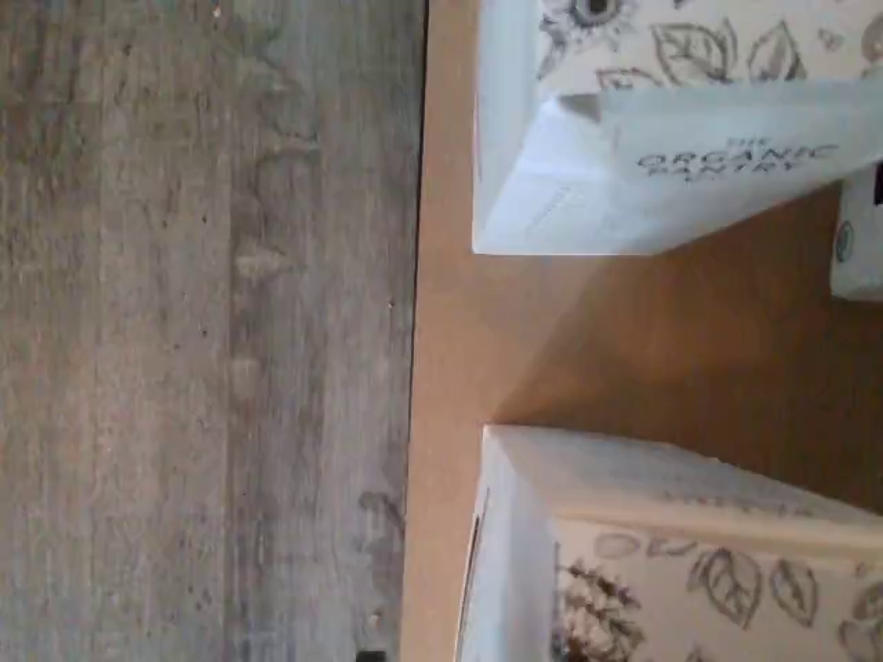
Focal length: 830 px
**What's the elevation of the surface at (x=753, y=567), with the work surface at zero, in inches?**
7.4

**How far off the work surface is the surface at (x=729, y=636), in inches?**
7.4

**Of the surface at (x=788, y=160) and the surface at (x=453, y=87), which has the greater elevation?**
surface at (x=788, y=160)

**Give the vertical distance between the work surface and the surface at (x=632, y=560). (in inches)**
7.3

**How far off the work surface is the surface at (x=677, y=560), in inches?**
7.4

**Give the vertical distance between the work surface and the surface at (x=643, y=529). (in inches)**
7.3

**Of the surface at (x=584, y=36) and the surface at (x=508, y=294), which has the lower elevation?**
surface at (x=508, y=294)

